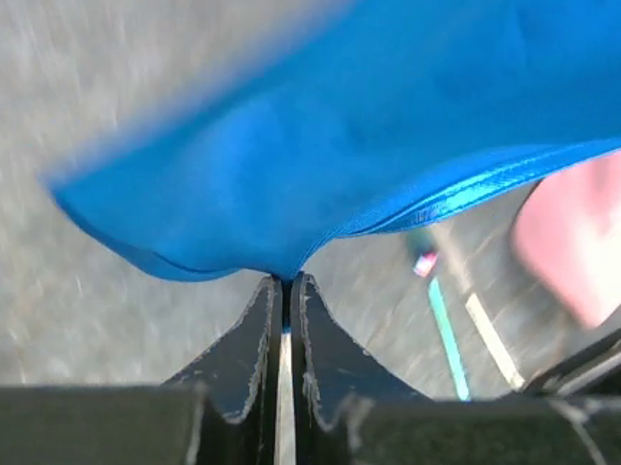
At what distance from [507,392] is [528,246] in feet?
0.51

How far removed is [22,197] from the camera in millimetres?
512

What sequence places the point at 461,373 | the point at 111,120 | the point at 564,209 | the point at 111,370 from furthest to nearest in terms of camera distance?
the point at 564,209 → the point at 461,373 → the point at 111,120 → the point at 111,370

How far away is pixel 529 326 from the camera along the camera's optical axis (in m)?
0.62

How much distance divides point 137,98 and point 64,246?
0.16 metres

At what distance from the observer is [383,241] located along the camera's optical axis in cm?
59.4

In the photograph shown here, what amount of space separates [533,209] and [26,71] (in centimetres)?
55.3

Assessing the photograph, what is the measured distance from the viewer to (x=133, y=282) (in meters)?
0.52

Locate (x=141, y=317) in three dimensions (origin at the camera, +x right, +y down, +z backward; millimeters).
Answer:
(-155, 78, -517)

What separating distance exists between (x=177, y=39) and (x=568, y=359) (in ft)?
1.77

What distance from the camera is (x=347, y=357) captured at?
9.3 cm

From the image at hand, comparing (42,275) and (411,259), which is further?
(411,259)

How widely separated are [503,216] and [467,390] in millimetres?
196

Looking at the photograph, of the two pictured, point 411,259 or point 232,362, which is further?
point 411,259

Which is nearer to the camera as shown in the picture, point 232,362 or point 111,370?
point 232,362

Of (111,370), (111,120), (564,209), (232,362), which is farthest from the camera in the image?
(564,209)

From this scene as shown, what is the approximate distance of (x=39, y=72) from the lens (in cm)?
54.0

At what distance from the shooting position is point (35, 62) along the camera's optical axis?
54.1cm

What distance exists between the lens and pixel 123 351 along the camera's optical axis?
19.95 inches

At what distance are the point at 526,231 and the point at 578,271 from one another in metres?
0.07

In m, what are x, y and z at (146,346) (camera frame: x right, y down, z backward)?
(-0.150, 0.104, -0.513)

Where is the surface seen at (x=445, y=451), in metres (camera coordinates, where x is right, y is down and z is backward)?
(0.008, 0.012, -0.033)

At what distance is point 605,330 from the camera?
0.64 m
